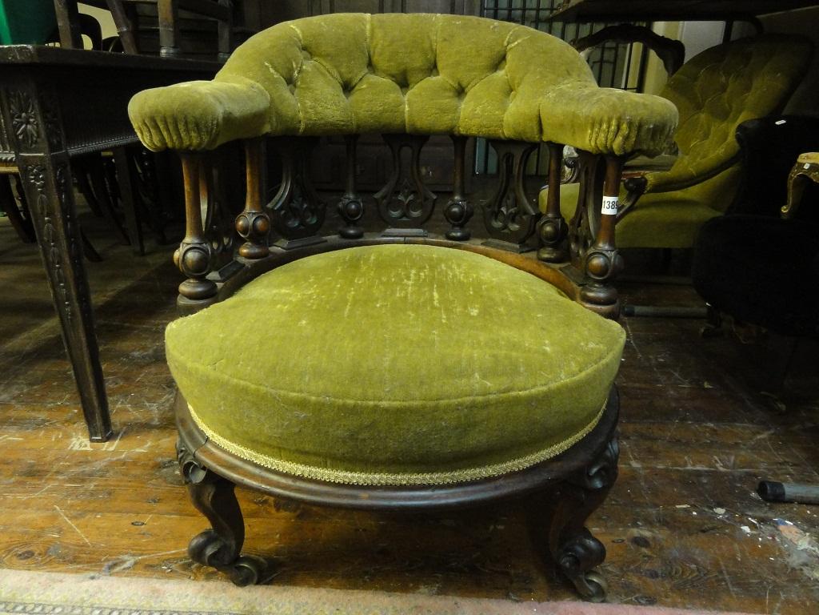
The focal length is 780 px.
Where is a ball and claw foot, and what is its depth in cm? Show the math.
Location: (227, 559)
Opposite edges: (191, 540), (268, 580)
Span in the image = √((268 - 191)² + (580 - 540)²) = 87 px
Physical span ≈ 10.1 cm
Distance from the camera = focal length · physical span / span in the image = 780 · 10.1 / 87 = 90.6 cm
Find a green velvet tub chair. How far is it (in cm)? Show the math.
Location: (399, 297)
Opposite edges: (378, 18), (411, 510)
Span in the image = √((411 - 378)² + (510 - 18)²) = 493 px
Physical span ≈ 53.5 cm
Distance from the camera = focal length · physical span / span in the image = 780 · 53.5 / 493 = 84.6 cm
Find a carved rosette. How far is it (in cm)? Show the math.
Location: (33, 123)
Opposite edges: (13, 91), (56, 149)
Span in the image = √((56 - 13)² + (149 - 91)²) = 72 px
Physical span ≈ 9.4 cm
Distance from the camera = focal length · physical span / span in the image = 780 · 9.4 / 72 = 101.8 cm
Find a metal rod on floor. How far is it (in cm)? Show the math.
Location: (665, 311)
Opposite edges: (622, 310), (707, 312)
Span in the image = √((707 - 622)² + (312 - 310)²) = 85 px
Physical span ≈ 19.0 cm
Distance from the camera = focal length · physical span / span in the image = 780 · 19.0 / 85 = 174.4 cm
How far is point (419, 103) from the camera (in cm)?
109.1
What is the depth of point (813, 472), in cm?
115.5
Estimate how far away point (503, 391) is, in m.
0.737
